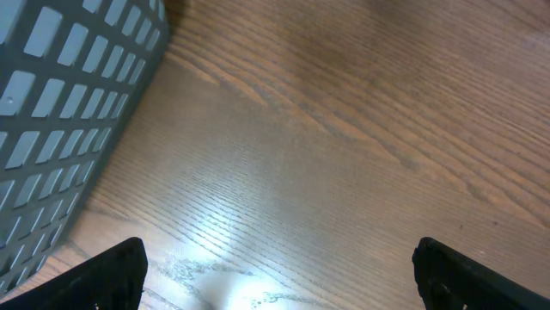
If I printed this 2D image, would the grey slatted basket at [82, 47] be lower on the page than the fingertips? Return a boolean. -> False.
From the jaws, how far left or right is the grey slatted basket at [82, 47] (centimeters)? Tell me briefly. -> Approximately 12.4 centimeters left.
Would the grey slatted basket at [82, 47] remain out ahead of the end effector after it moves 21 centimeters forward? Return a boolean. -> False
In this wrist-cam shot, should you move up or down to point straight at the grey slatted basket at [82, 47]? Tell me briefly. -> Up, in the camera frame.
